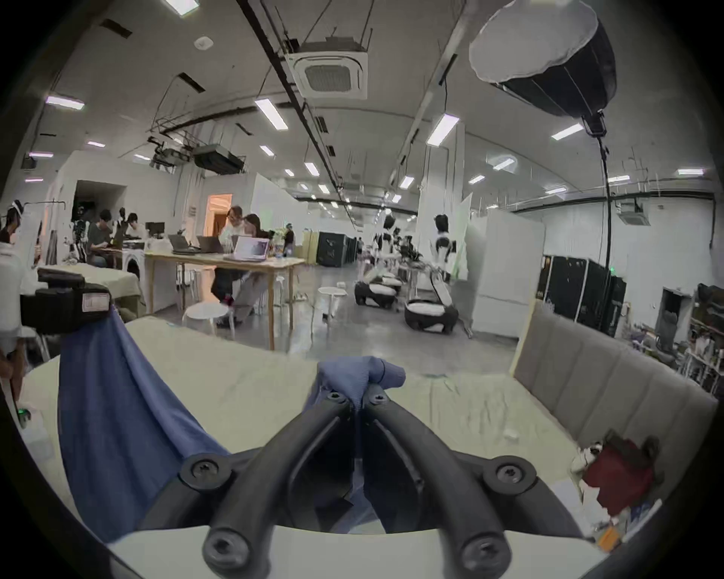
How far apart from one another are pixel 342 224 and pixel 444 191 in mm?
3990

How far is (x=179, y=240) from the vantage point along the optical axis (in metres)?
1.74

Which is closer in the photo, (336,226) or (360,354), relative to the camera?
(360,354)

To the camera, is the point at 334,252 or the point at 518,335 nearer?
the point at 518,335

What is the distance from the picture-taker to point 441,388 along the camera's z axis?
72.9cm

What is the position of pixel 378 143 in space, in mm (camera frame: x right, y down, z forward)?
(554, -5035, 6295)

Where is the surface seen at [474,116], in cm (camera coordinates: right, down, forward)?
(289.5, -447.8, 383.0)

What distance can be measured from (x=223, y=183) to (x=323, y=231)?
4.03m

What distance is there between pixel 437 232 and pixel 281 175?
762.8 cm

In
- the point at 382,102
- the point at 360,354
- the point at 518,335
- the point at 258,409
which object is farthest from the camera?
the point at 382,102

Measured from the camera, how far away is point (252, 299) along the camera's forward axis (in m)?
2.15

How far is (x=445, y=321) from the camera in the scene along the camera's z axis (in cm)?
256.3

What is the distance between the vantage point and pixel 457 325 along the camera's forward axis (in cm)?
311.4

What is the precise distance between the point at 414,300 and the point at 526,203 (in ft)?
23.29

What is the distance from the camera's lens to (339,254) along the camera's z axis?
25.268ft

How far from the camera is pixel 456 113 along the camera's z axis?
397.7cm

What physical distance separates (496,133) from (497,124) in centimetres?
47.0

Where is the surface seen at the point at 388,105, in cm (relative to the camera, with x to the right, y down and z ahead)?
(68.5, -481.7, 422.3)

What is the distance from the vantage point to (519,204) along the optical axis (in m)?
6.41

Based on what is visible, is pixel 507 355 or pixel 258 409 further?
pixel 507 355

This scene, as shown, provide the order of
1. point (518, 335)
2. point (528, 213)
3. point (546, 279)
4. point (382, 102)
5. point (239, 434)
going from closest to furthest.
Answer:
point (239, 434) → point (518, 335) → point (546, 279) → point (382, 102) → point (528, 213)

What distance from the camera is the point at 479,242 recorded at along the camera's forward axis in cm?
274.2

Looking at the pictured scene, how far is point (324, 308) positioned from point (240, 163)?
19.109 ft
